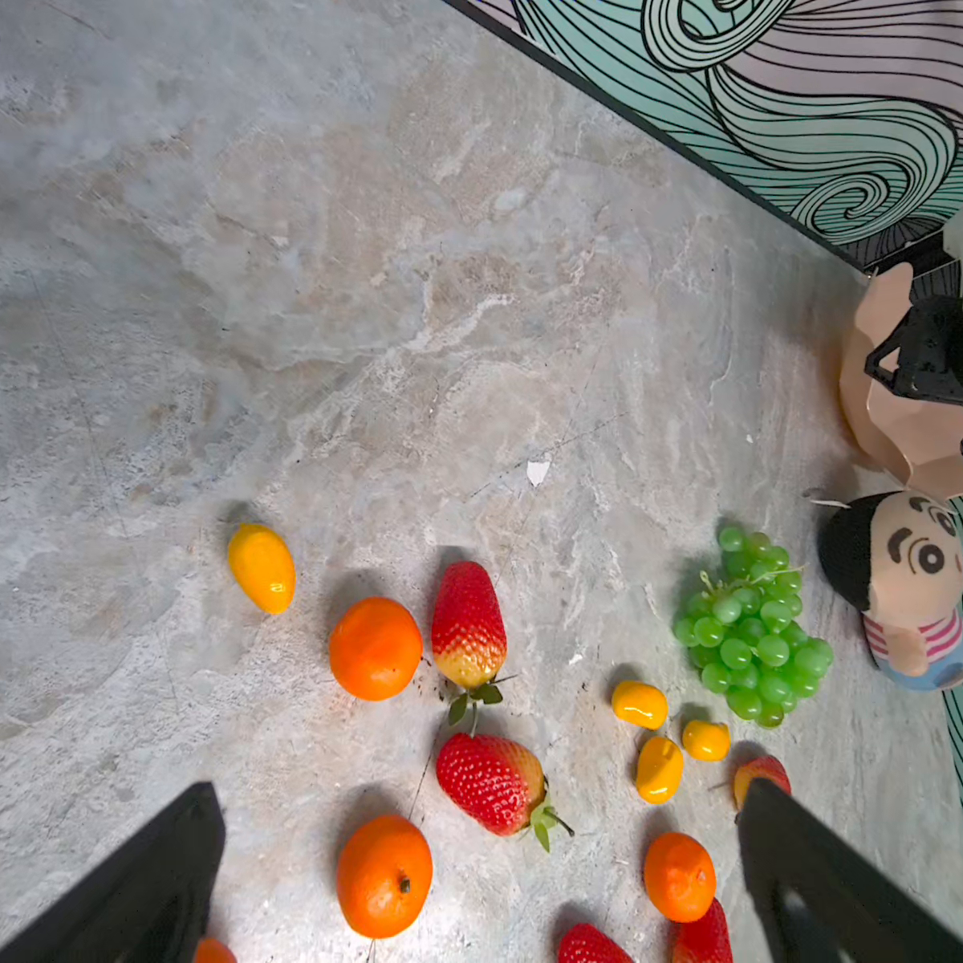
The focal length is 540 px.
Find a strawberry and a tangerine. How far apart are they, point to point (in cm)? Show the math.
Strawberry: pixel (490, 777), depth ≈ 26.3 cm
Tangerine: pixel (383, 860), depth ≈ 22.9 cm
Difference in the image plane ≈ 4.9 cm
Depth difference = 26.3 - 22.9 = 3.4 cm
Total distance = √(difference in the image plane² + depth difference²) = √(4.9² + 3.4²) = 6.0 cm
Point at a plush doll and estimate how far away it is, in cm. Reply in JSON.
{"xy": [891, 553], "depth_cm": 44.2}
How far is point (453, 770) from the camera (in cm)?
26.3
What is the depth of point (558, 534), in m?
0.344
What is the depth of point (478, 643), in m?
0.266
